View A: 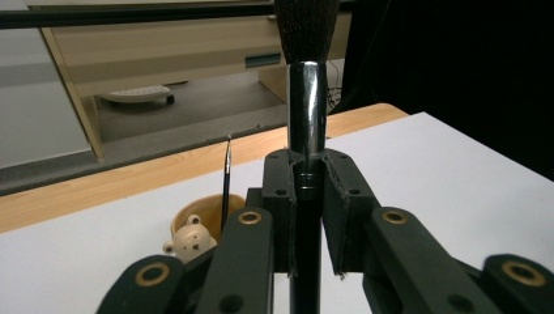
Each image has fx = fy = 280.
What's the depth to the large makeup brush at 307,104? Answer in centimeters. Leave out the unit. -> 8.1
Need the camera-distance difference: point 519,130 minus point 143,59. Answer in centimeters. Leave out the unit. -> -29.7
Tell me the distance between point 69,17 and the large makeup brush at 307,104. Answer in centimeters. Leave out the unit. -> 98.2
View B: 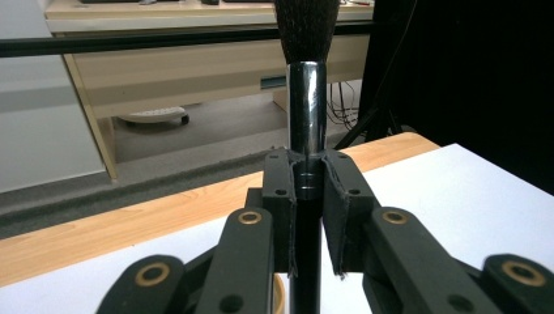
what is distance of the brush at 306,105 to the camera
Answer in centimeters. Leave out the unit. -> 8.2
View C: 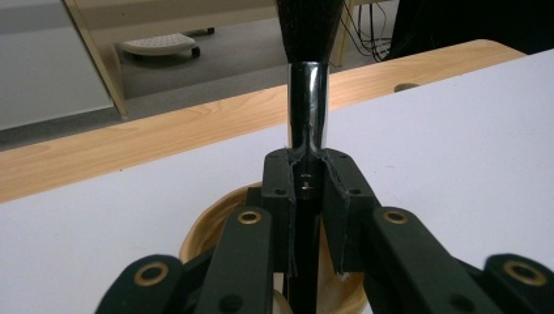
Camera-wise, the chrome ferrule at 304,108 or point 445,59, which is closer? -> chrome ferrule at 304,108
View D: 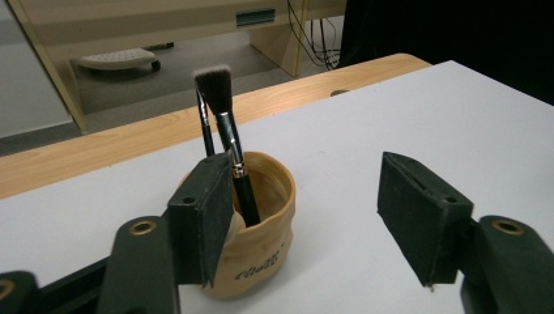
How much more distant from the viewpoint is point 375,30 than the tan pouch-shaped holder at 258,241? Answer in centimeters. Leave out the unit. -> 117.1
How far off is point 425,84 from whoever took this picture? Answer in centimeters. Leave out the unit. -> 46.0
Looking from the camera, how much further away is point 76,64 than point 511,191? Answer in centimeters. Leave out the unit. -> 142.4
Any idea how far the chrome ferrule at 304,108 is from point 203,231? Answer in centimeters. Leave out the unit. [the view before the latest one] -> 5.4
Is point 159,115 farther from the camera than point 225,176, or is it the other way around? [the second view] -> point 159,115
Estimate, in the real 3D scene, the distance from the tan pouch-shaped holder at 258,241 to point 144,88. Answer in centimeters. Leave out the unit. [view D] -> 162.9
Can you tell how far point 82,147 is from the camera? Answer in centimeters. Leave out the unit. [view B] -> 121.9
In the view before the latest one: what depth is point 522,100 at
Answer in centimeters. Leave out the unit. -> 31.8
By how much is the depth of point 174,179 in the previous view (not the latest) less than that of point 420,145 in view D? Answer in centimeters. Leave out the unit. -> 11.2
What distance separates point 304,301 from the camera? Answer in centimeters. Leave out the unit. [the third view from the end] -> 9.2
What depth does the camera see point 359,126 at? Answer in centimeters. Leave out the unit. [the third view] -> 28.4
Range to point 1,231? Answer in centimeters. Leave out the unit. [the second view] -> 109.9
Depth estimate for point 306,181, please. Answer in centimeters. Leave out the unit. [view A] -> 8.7
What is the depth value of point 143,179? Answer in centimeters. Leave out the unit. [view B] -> 138.9
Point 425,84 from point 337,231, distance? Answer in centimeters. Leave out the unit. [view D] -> 33.6
